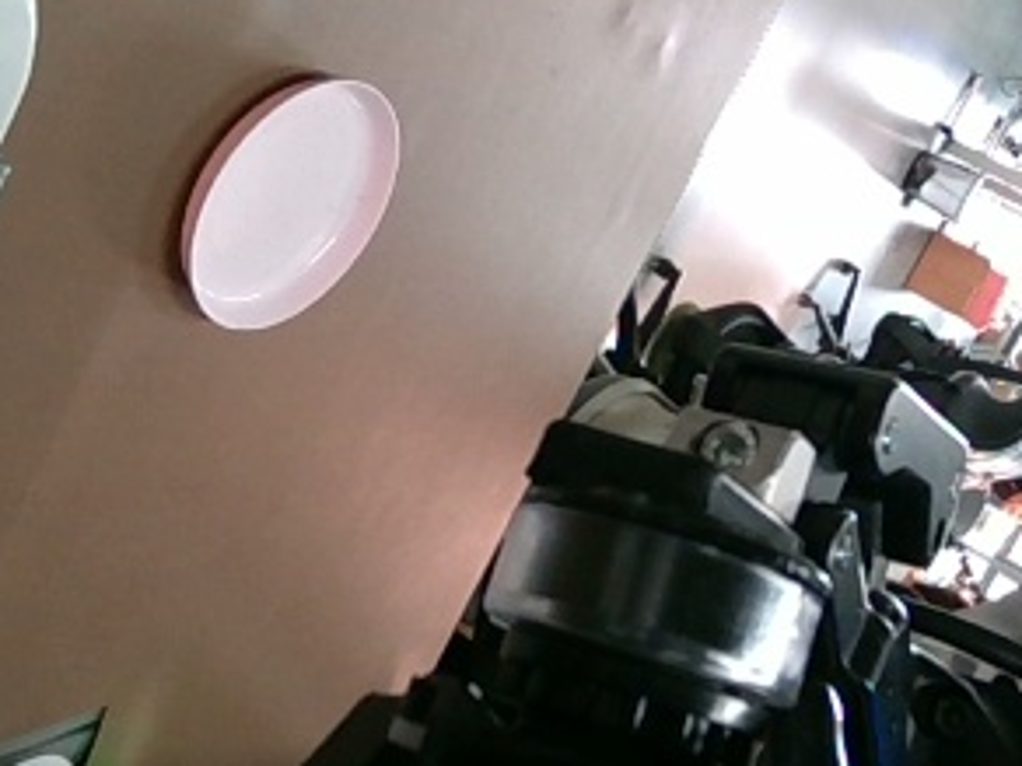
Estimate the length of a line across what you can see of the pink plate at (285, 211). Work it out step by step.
Real size ≈ 18.3 cm
Edges: (210, 318), (365, 85)
Apparent size = √((365 - 210)² + (318 - 85)²) = 280 px
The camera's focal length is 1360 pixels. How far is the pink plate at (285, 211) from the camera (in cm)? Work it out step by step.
Depth = focal length × real size / apparent size = 1360 × 18.3 / 280 = 88.9 cm
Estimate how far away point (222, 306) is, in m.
0.881
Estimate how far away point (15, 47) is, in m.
0.470
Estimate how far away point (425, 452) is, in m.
1.303
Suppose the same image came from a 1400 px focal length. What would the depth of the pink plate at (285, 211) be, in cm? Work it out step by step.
Depth = focal length × real size / apparent size = 1400 × 18.3 / 280 = 91.5 cm
